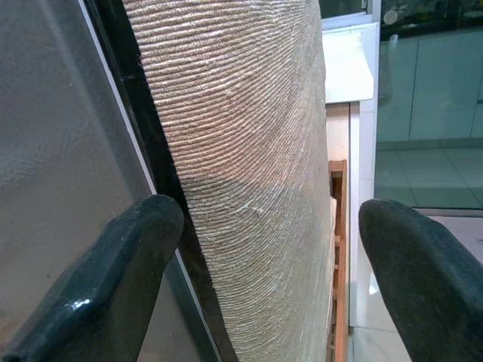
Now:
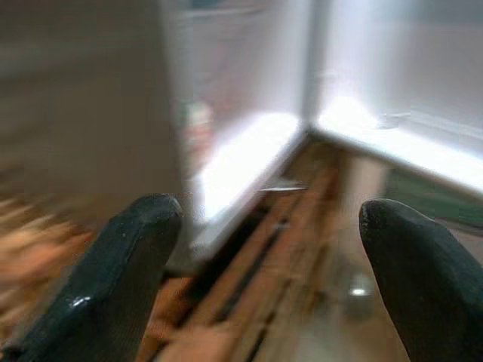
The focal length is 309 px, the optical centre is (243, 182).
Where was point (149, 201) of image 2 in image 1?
on the gripper
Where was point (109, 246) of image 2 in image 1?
on the gripper
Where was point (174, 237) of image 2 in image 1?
on the gripper
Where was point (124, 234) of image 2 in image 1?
on the gripper
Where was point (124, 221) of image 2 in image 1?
on the gripper
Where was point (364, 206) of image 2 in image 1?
on the gripper
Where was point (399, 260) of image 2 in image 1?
on the gripper
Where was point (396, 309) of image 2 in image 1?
on the gripper
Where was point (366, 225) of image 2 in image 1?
on the gripper
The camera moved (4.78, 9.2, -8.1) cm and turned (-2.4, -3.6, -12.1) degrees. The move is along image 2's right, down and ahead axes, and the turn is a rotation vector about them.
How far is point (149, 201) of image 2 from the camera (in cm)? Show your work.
Match in image 1: it moves with the camera, so can't triangulate
Depth by eye ≈ 8.7 cm
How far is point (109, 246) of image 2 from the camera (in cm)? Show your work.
Match in image 1: it moves with the camera, so can't triangulate
Depth by eye ≈ 6.6 cm
